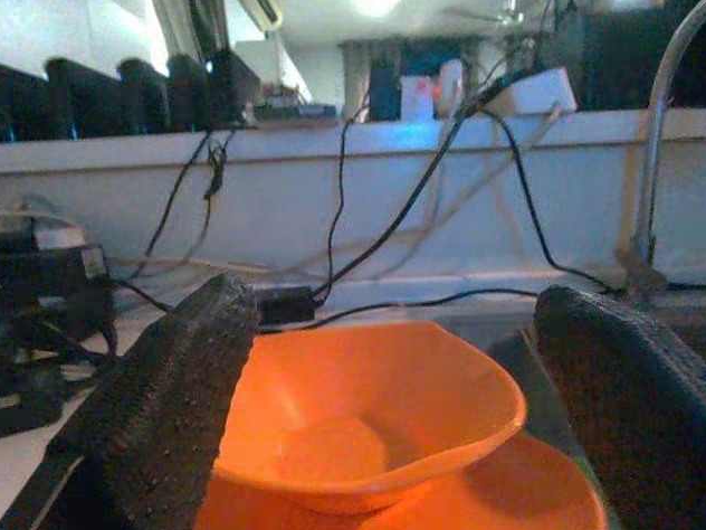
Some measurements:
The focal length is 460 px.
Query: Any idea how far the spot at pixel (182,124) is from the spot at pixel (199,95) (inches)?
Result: The distance is about 1.9 inches.
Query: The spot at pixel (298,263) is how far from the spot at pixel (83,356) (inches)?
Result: 10.5 inches
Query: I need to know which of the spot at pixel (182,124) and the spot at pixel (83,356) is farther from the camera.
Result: The farther one is the spot at pixel (182,124).
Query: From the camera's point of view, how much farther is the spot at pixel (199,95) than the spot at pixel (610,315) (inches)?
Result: Depth difference is 21.9 inches.
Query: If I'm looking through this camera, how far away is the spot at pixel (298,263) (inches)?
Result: About 23.8 inches.
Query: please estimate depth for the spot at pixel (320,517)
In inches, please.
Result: Close to 9.6 inches.
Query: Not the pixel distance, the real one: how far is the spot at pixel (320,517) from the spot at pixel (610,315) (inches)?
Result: About 8.7 inches apart.
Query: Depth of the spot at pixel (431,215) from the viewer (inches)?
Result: I'd say 23.2 inches.
